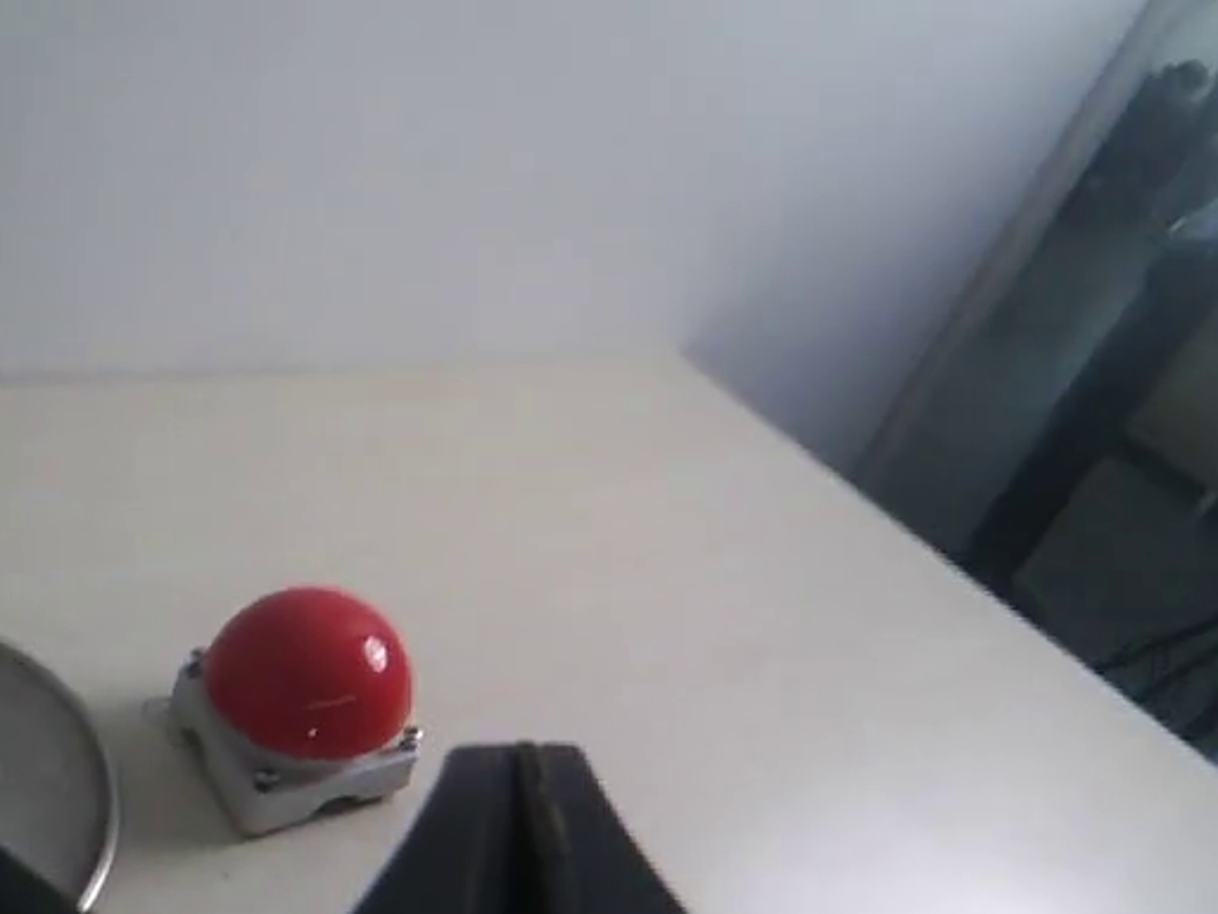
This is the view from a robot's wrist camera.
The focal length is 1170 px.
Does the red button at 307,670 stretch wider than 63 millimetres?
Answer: yes
